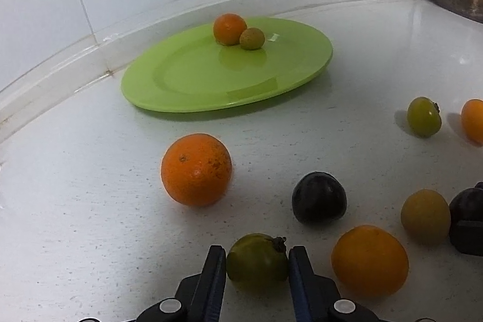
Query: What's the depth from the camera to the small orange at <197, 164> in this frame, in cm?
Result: 13.9 centimeters
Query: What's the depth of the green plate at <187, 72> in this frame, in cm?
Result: 26.7 centimeters
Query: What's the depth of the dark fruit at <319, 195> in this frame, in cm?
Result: 13.1 centimeters
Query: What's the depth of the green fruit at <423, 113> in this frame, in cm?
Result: 16.5 centimeters
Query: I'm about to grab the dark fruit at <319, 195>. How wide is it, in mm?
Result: 27 millimeters
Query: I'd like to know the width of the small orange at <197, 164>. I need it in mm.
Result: 38 millimeters
